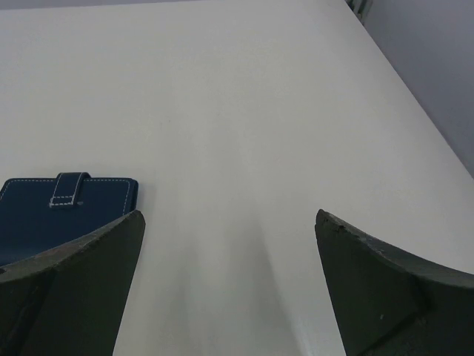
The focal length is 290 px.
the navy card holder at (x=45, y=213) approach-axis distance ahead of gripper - 4.2 cm
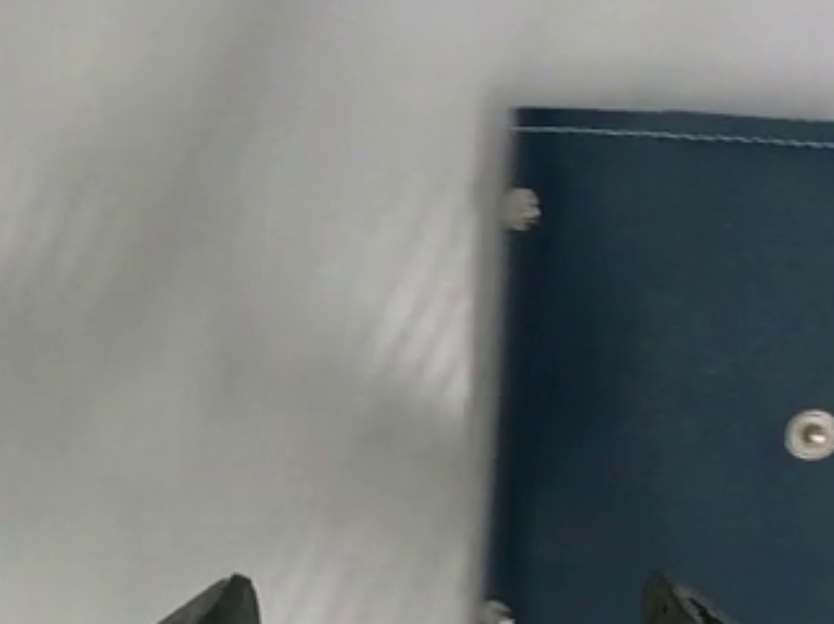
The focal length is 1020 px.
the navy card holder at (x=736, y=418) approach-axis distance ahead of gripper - 3.9 cm
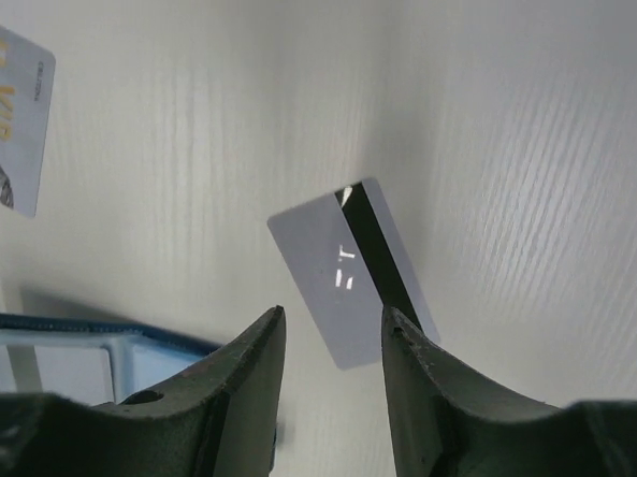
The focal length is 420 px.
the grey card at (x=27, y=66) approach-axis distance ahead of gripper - 10.7 cm
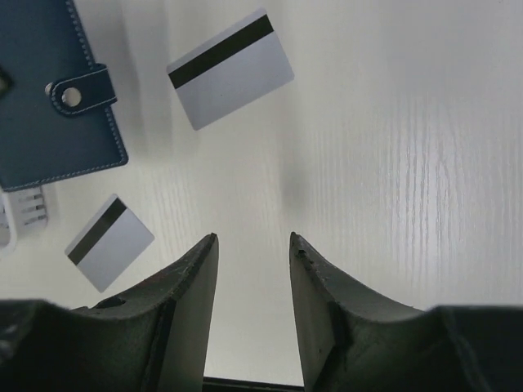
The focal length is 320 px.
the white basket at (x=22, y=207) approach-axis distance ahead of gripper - 8.6 cm
